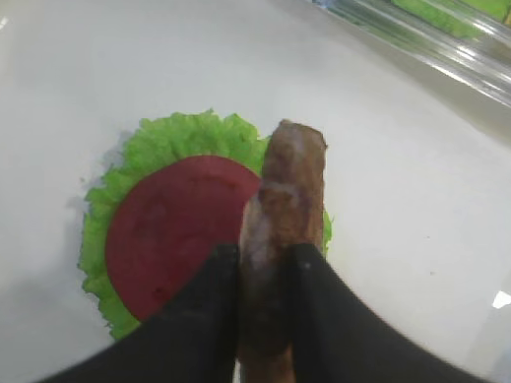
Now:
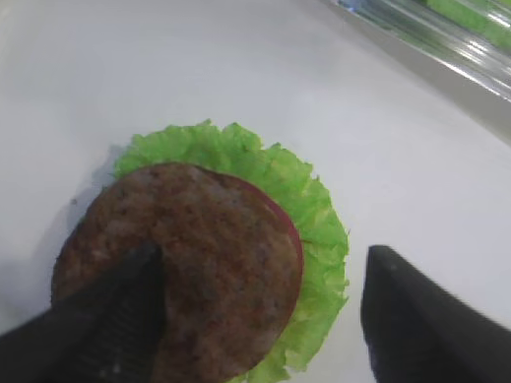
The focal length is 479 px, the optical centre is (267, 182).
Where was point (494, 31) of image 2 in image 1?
[455, 25]
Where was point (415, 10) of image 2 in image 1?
[382, 6]
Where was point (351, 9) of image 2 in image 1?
[324, 7]
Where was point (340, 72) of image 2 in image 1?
[316, 66]
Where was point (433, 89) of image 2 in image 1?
[404, 80]
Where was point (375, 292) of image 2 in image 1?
on the gripper
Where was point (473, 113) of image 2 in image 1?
[442, 102]
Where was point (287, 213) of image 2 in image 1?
hidden
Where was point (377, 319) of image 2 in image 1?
on the gripper
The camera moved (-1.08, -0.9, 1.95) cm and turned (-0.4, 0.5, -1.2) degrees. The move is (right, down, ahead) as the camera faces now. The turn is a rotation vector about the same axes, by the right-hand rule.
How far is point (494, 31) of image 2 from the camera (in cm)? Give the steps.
Same point in image 1: (455, 25)
Lens distortion: small
Corrected for the turn = (455, 25) rotated by (0.4, -0.5, 1.2) degrees = (454, 26)
Parallax in x = 454 - 494 = -40 px
Pixels from centre = 454 - 267 = 187 px
Depth = (focal length * move right - pixels from centre * move ahead) / parallax = (479 * (-1.08) - 187 * 1.95) / (-40) = (-517.32 - 364.65) / (-40) = -881.97 / (-40) = 22.0 cm
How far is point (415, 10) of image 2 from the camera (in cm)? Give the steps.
Same point in image 1: (382, 6)
Lens distortion: small
Corrected for the turn = (382, 6) rotated by (0.4, -0.5, 1.2) degrees = (382, 5)
Parallax in x = 382 - 415 = -33 px
Pixels from centre = 382 - 267 = 115 px
Depth = (focal length * move right - pixels from centre * move ahead) / parallax = (479 * (-1.08) - 115 * 1.95) / (-33) = (-517.32 - 224.25) / (-33) = -741.57 / (-33) = 22.5 cm
